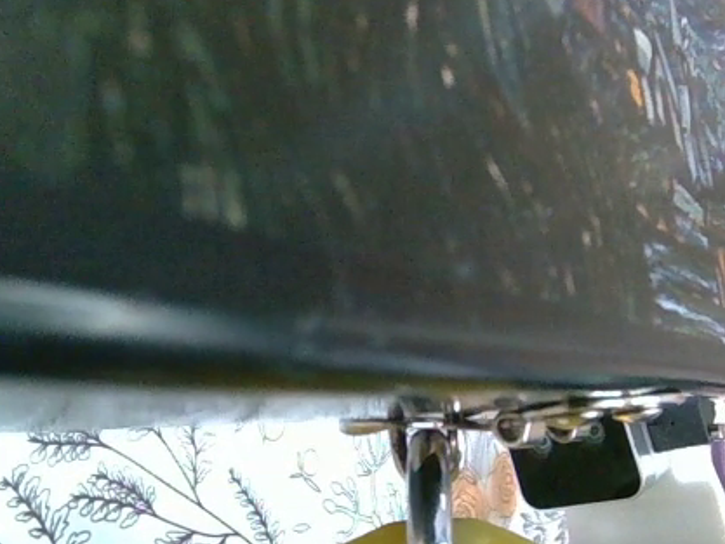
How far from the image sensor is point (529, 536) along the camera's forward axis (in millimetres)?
280

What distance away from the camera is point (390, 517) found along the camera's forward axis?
0.644 ft

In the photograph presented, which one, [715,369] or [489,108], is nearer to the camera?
[489,108]

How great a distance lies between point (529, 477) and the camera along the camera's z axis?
20.1 centimetres

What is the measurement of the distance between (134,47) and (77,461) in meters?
0.104

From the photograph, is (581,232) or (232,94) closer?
(232,94)

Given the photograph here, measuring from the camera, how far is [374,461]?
0.194m

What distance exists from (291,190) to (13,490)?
9.7 cm

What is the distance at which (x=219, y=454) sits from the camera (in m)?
0.146

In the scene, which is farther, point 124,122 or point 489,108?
point 489,108

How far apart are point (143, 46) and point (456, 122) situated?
24mm

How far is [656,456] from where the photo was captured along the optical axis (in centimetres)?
18.5

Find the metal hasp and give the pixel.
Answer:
(527,407)

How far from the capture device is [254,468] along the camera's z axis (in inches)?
6.09

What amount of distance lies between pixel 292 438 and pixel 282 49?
0.456 feet

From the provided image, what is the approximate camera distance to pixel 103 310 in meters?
0.031

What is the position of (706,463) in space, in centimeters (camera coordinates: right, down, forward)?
(10.4, 5.8, 19.3)

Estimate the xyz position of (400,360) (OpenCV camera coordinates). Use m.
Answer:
(0.002, 0.006, 0.042)
